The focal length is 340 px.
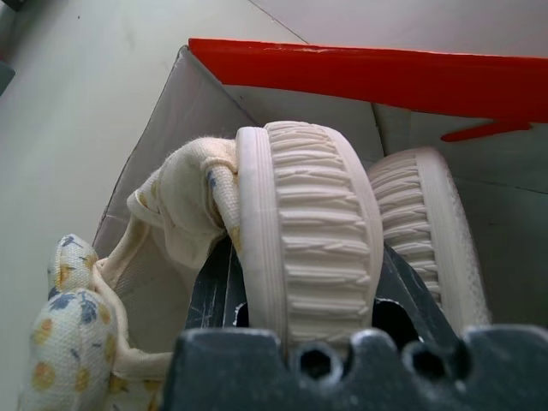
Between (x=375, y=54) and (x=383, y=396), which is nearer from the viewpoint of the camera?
(x=383, y=396)

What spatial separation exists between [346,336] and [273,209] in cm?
2.6

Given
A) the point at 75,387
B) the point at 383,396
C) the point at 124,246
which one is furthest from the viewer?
the point at 124,246

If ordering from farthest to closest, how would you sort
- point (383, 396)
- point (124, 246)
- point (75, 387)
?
point (124, 246)
point (75, 387)
point (383, 396)

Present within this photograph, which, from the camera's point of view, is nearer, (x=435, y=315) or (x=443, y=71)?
(x=435, y=315)

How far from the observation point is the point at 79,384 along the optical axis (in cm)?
7.4

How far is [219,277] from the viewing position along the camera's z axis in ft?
0.22

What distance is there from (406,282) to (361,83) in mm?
72

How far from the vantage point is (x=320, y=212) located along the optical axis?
64mm

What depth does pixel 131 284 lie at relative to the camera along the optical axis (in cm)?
11.3

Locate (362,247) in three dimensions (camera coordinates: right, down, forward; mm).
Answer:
(17, 8, 62)

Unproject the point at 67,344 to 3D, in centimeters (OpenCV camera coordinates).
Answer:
(-4.5, 3.1, 7.5)

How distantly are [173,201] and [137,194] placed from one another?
0.074 ft

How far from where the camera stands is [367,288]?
61 millimetres

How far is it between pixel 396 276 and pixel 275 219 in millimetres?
26

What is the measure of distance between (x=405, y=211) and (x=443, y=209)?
1.1cm

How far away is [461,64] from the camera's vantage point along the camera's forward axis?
0.308ft

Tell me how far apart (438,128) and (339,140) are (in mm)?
59

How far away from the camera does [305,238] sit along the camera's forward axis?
0.203 feet

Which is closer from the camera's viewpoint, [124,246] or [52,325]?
[52,325]

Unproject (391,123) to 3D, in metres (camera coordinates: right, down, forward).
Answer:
(0.043, -0.029, 0.121)

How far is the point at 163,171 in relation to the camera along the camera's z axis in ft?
0.28

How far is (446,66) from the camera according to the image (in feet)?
0.31
